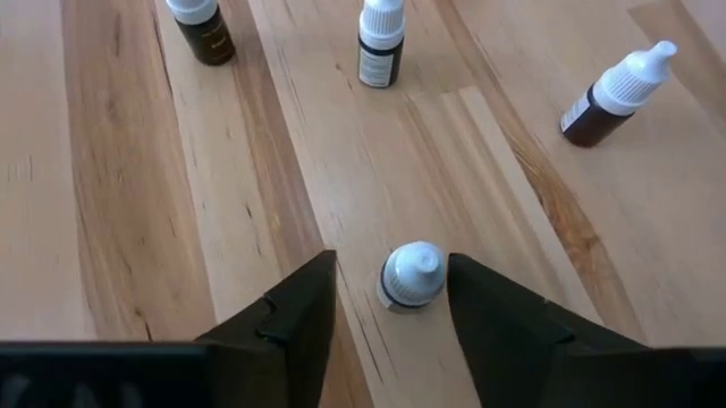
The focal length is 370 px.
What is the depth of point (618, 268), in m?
0.138
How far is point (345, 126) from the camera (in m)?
0.156
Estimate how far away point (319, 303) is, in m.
0.083
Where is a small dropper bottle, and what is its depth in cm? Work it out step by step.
Pixel: (618, 94)
Edges: (603, 73), (636, 108)
Size in the image = √((636 - 603)² + (108 - 73)²) = 48 px
Actual size ≈ 1.7 cm
Depth = focal length · actual size / size in the image = 370 · 1.7 / 48 = 13.1 cm
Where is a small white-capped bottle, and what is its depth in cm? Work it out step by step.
Pixel: (381, 22)
Edges: (359, 43), (403, 43)
Size in the image = 403 - 359 = 44 px
Actual size ≈ 1.7 cm
Depth = focal length · actual size / size in the image = 370 · 1.7 / 44 = 14.3 cm
